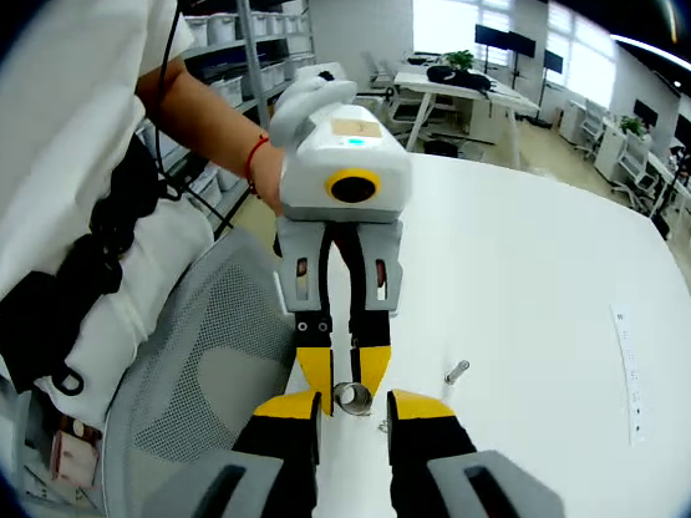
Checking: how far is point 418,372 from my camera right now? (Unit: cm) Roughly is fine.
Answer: 31 centimeters
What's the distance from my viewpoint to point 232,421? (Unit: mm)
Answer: 275 millimeters
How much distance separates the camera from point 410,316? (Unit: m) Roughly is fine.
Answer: 0.37 meters
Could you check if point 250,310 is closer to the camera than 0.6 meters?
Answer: yep
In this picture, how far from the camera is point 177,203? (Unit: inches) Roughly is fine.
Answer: 10 inches
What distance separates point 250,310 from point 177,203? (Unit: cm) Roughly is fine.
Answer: 17 centimeters
